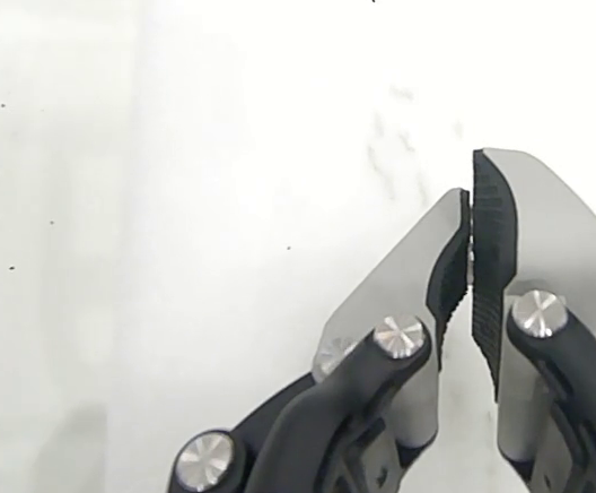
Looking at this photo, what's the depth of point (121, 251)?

Around 7.6in.

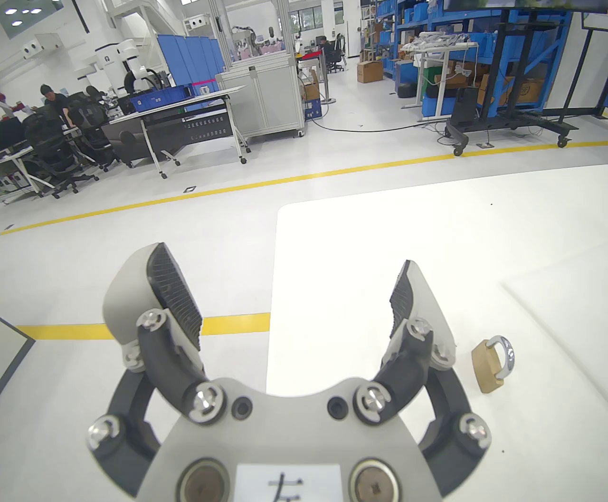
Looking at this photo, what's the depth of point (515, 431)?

Around 7.7in.

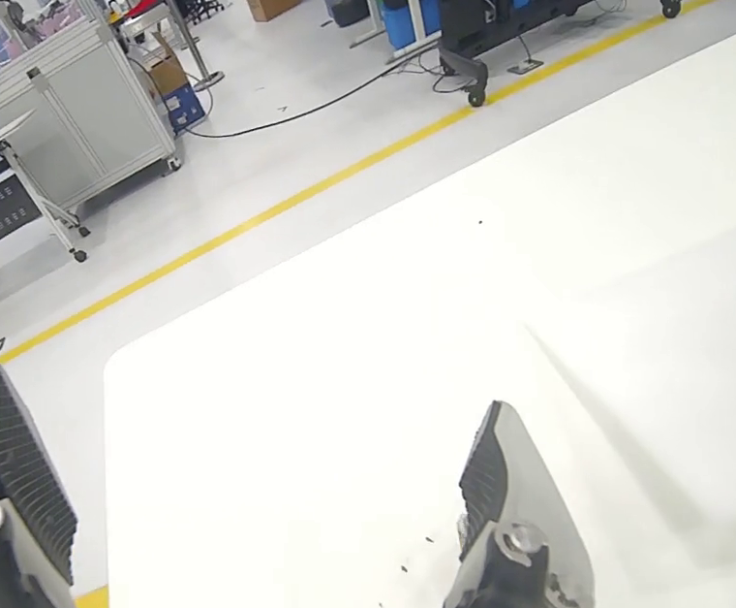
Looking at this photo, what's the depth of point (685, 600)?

Around 9.2in.

